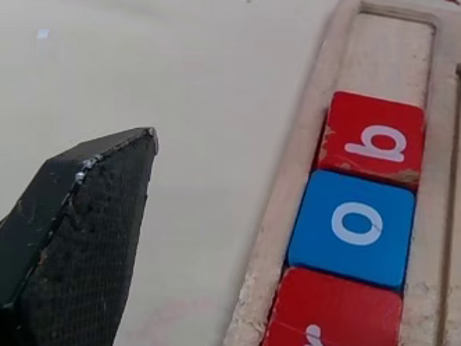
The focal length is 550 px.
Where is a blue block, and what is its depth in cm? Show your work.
Position in the image: (351, 232)
Opposite edges: (298, 216), (408, 241)
Span in pixels = √((408 − 298)² + (241 − 216)²) = 113 px
Physical span ≈ 3.0 cm
Depth = focal length × physical span / span in pixels = 550 × 3.0 / 113 = 14.6 cm
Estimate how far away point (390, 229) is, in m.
0.15
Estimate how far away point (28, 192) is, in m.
0.07
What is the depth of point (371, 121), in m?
0.17
